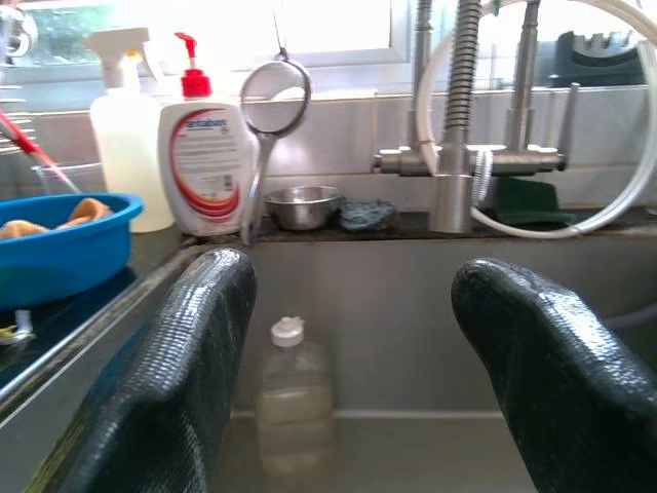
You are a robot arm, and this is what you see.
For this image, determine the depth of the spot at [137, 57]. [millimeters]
402

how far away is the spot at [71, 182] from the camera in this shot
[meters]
0.440

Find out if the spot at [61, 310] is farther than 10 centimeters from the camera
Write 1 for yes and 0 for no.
1

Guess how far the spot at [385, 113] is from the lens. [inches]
16.8

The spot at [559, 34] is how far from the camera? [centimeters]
44.7

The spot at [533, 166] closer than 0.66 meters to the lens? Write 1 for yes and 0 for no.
1

